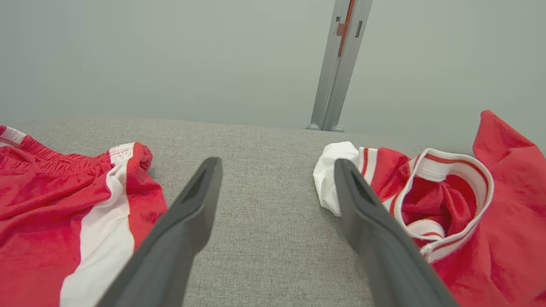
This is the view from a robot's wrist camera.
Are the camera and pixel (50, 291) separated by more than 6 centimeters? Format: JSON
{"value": true}
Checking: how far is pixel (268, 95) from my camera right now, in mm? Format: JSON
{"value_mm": 692}
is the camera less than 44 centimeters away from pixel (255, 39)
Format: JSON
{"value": false}
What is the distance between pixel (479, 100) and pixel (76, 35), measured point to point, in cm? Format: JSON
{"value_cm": 97.8}
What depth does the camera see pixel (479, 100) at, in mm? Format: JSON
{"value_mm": 729}
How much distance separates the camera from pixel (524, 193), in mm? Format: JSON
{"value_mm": 221}
